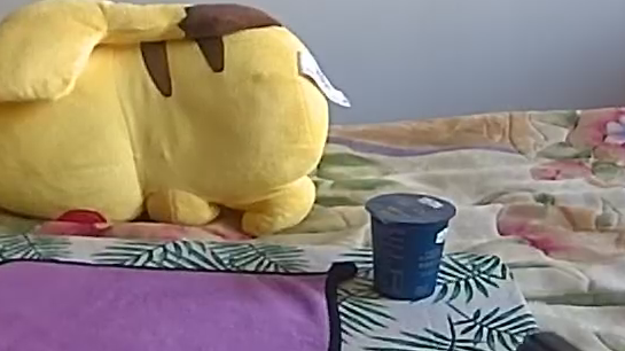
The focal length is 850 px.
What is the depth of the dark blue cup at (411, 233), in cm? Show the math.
Real size ≈ 7.7 cm
Opposite edges: (411, 194), (411, 299)
Size in pixels = 299 − 194 = 105 px
Depth = focal length × real size ÷ size in pixels = 850 × 7.7 ÷ 105 = 62.3 cm
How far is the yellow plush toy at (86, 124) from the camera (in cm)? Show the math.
Real size ≈ 20.6 cm
Opposite edges: (85, 209), (89, 0)
Size in pixels = √((89 − 85)² + (209 − 0)²) = 209 px
Depth = focal length × real size ÷ size in pixels = 850 × 20.6 ÷ 209 = 83.8 cm
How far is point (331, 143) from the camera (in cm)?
102.6
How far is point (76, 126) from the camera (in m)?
0.79
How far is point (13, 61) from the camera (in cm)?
78.0
